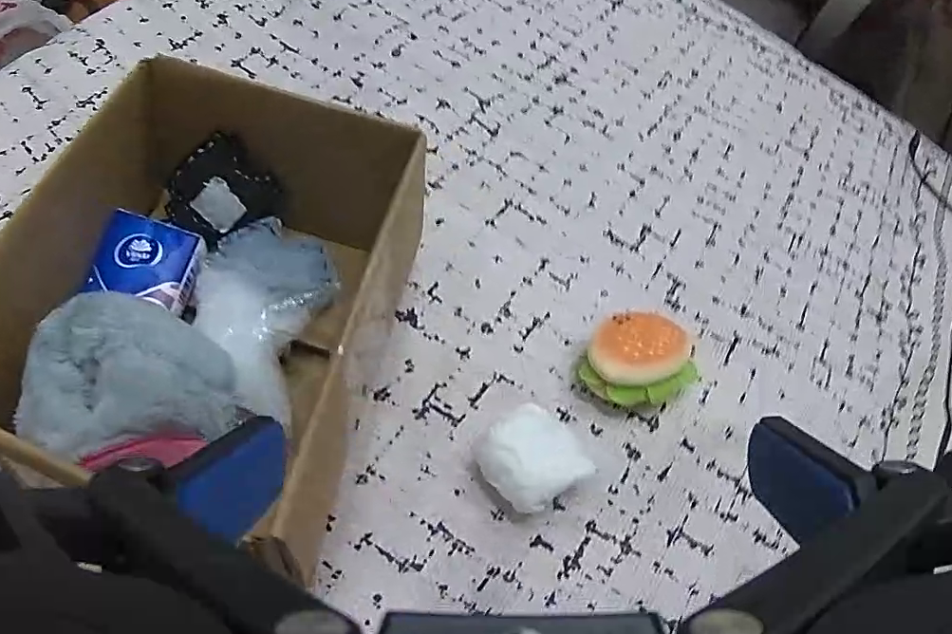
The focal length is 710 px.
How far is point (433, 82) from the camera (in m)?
0.476
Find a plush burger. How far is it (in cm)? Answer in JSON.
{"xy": [636, 357], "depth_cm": 33.9}
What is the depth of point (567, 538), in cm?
30.3
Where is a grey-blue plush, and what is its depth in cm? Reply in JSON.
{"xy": [119, 371], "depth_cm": 22.6}
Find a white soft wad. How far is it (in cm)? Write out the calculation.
Pixel: (532, 456)
Edges: (489, 489), (570, 430)
Apparent size = √((570 - 489)² + (489 - 430)²) = 100 px
True size ≈ 4.4 cm
Depth = focal length × true size / apparent size = 710 × 4.4 / 100 = 31.2 cm
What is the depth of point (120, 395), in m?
0.222
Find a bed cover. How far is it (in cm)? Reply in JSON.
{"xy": [622, 115], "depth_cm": 51.7}
